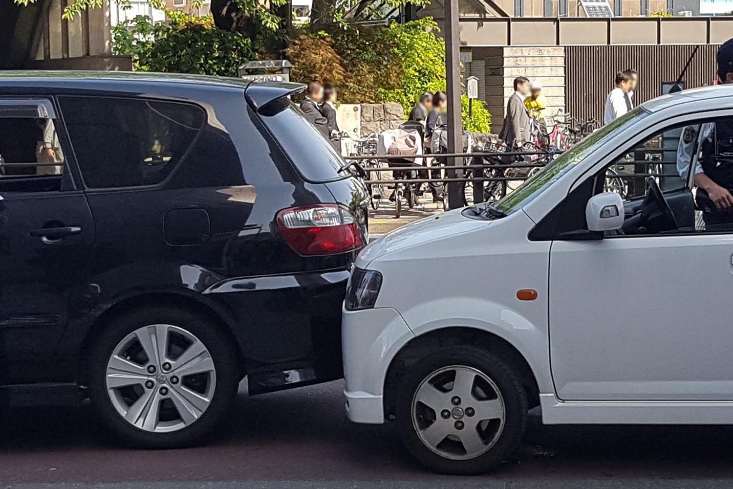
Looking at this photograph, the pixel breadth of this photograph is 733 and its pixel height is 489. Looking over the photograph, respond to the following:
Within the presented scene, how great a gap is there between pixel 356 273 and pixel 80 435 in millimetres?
1915

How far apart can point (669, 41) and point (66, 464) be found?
32.9m

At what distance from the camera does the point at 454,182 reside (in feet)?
47.3

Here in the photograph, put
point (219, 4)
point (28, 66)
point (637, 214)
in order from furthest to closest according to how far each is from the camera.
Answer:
point (28, 66), point (219, 4), point (637, 214)

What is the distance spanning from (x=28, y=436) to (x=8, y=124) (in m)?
1.71

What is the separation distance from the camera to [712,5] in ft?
150

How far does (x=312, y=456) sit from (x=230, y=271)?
1018mm

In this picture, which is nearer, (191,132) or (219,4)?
(191,132)

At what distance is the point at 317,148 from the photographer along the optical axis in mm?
5719

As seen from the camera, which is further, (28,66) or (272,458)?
(28,66)

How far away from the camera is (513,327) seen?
4.77m

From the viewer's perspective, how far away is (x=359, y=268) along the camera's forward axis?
5.05 meters

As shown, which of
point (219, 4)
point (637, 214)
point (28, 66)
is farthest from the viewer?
point (28, 66)

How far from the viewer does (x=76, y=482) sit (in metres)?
5.00

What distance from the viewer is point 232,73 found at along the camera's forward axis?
2362 cm

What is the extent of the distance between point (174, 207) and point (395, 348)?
52.9 inches

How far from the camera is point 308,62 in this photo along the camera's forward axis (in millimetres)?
23844

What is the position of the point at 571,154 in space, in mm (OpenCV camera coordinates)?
(1038, -457, 5422)

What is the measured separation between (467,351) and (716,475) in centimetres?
131

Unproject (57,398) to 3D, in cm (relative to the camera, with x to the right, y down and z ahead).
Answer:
(-154, 76, 532)

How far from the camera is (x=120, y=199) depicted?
534 cm

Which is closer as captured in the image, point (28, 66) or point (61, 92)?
point (61, 92)

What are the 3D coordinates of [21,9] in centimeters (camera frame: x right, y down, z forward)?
(-888, -606, 2756)
